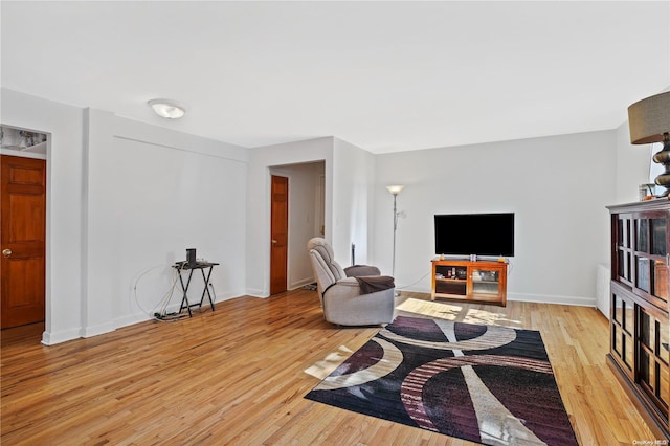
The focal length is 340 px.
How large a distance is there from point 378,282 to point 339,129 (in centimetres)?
211

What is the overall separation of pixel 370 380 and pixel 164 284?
326cm

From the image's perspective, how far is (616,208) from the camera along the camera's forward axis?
277cm

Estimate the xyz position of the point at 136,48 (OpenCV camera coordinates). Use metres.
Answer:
(-1.42, -1.25, 2.47)

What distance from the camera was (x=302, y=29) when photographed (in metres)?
2.24

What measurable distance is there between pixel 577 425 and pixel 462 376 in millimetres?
813

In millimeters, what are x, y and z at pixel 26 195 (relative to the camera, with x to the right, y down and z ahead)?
(-3728, -335, 4168)

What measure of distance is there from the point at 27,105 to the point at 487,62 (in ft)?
13.8

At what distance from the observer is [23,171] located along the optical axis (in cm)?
414

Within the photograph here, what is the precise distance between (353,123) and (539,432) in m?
3.55

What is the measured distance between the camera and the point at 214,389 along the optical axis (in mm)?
2590

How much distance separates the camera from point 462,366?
9.70ft

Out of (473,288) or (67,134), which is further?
(473,288)

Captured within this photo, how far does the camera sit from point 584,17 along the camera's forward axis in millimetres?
2100

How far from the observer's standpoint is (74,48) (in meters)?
2.47

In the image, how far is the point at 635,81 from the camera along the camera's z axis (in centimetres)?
306

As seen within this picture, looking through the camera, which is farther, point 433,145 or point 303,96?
point 433,145

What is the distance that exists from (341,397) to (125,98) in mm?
3469

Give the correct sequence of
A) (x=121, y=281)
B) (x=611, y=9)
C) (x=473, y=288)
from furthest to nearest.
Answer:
(x=473, y=288) → (x=121, y=281) → (x=611, y=9)

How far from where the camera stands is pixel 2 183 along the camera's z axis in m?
3.97

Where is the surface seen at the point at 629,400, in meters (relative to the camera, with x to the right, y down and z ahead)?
(2.03, 1.22, 2.37)

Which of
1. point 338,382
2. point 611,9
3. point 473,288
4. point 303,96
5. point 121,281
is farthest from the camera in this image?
point 473,288

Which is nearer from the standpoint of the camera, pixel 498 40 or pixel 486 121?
pixel 498 40
